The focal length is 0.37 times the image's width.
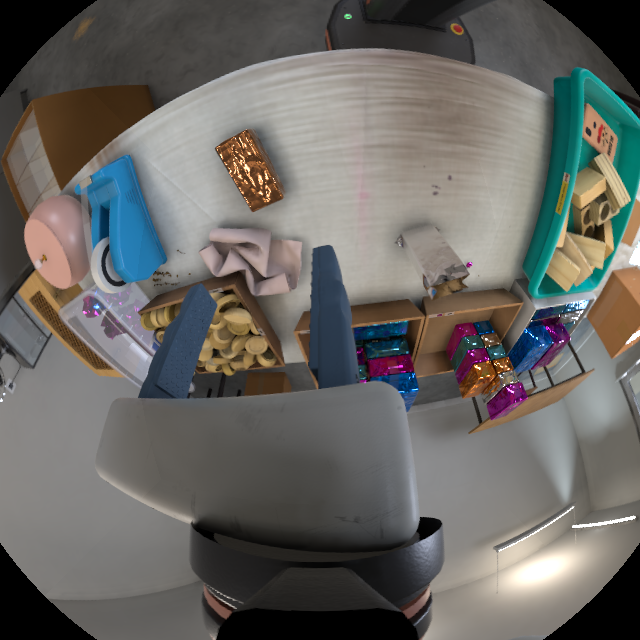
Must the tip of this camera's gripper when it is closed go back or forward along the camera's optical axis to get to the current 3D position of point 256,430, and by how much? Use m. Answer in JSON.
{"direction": "back", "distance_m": 0.080}

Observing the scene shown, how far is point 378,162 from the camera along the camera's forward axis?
0.26 metres

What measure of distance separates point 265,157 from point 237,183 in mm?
49

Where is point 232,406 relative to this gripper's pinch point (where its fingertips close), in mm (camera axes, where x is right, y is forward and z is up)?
(-23, -73, -57)

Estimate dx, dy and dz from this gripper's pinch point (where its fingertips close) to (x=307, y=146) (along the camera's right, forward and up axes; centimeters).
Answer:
(-1.4, 11.3, 19.1)

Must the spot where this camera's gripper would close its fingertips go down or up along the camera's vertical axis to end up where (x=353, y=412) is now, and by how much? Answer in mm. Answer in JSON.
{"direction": "down", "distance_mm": 54}

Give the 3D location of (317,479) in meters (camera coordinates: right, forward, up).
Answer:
(-0.001, 0.042, -0.034)

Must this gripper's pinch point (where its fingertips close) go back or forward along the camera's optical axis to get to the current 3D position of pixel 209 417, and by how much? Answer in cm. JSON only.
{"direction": "back", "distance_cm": 7.4}

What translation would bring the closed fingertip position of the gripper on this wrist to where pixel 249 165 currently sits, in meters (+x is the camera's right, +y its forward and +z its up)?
(-0.084, 0.102, 0.156)

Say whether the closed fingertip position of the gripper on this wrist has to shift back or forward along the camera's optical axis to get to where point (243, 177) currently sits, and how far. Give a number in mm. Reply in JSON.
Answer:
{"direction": "forward", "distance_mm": 114}

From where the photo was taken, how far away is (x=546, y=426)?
2.09m

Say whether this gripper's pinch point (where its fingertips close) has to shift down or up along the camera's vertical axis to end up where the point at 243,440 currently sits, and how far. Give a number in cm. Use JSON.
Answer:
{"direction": "down", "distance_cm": 6.3}

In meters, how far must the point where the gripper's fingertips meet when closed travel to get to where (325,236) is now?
0.24

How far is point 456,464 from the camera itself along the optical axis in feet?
7.36

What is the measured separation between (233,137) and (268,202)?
100 millimetres

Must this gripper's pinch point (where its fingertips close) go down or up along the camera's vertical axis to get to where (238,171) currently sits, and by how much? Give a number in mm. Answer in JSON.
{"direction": "up", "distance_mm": 152}

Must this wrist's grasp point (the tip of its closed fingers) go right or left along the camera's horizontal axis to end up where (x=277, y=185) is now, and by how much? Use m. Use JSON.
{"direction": "left", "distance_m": 0.052}

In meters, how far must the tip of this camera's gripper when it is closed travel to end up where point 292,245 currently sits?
0.24

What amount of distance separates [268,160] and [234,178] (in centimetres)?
4.9

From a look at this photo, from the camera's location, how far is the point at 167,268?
14.98 inches
